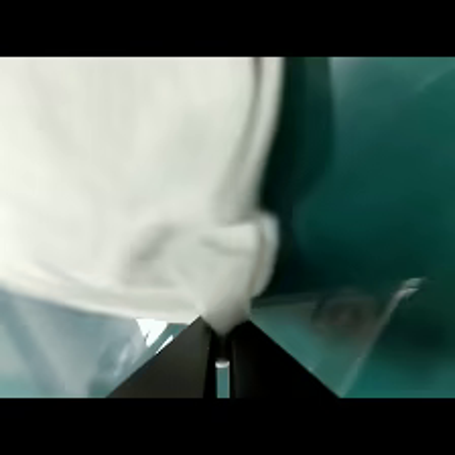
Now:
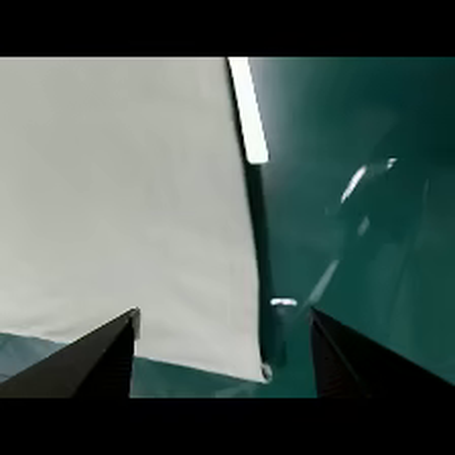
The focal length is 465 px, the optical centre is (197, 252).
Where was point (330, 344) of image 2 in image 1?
on the gripper
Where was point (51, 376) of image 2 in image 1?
on the gripper
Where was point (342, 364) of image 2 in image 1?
on the gripper
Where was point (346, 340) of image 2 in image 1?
on the gripper
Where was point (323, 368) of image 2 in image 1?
on the gripper
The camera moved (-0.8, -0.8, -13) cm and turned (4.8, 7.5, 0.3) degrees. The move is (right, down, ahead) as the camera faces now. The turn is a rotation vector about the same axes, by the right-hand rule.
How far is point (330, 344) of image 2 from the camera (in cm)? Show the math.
In image 1: it moves with the camera, so can't triangulate
Depth by eye: about 13.9 cm
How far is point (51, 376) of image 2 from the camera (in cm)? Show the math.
In image 1: it moves with the camera, so can't triangulate
Depth by eye: about 11.5 cm
